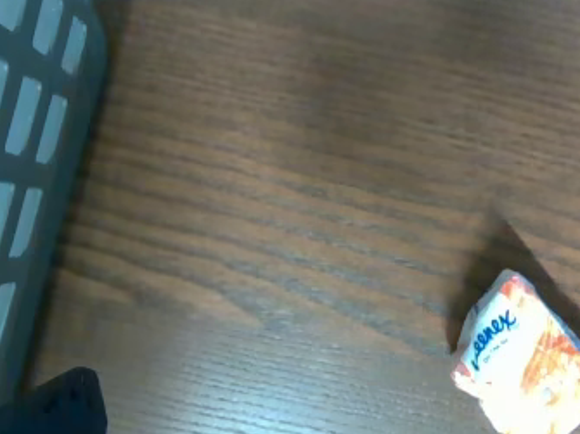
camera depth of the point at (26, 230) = 9 inches
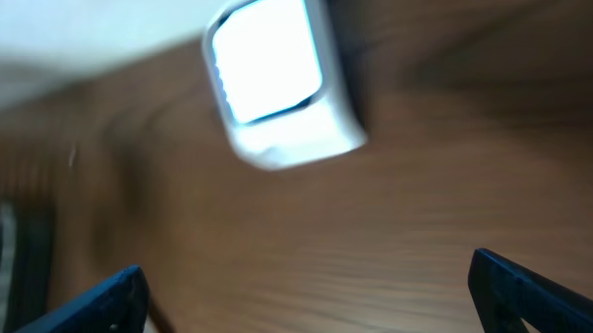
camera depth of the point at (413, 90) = 10 inches
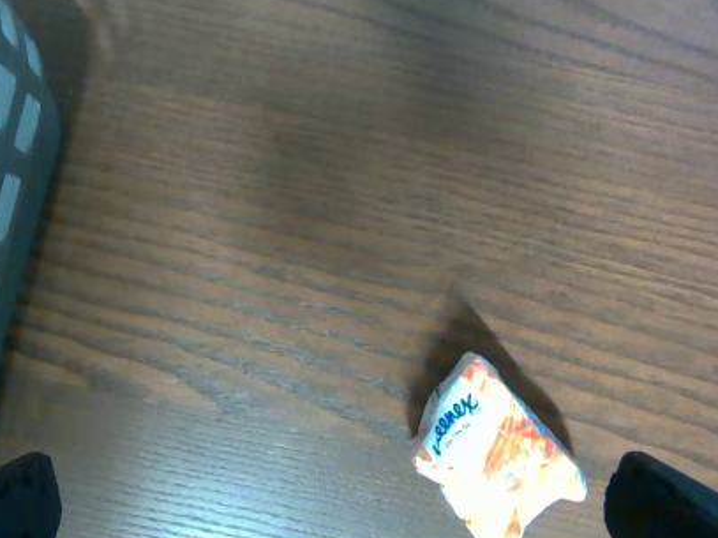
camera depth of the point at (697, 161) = 11 inches
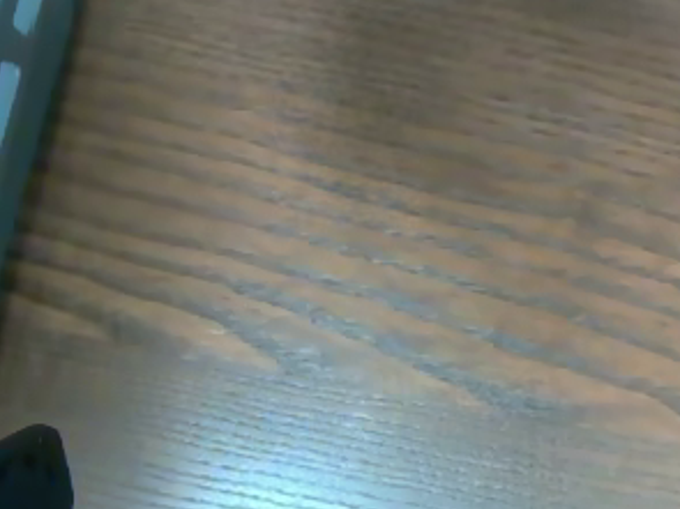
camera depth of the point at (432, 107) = 10 inches
